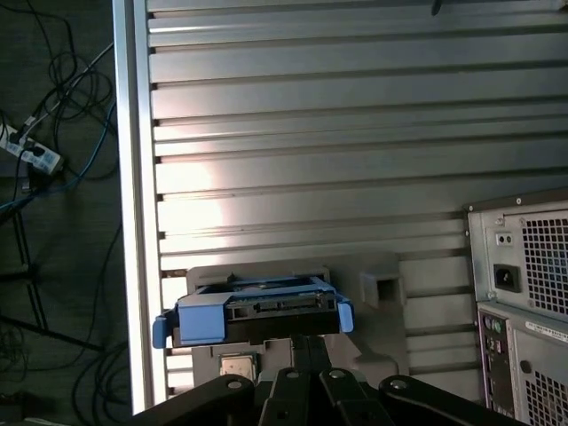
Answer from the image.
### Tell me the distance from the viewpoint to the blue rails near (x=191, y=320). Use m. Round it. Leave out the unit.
0.20

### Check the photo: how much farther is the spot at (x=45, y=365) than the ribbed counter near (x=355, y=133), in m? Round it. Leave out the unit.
0.78

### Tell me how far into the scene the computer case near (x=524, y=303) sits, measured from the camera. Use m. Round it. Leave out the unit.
0.31

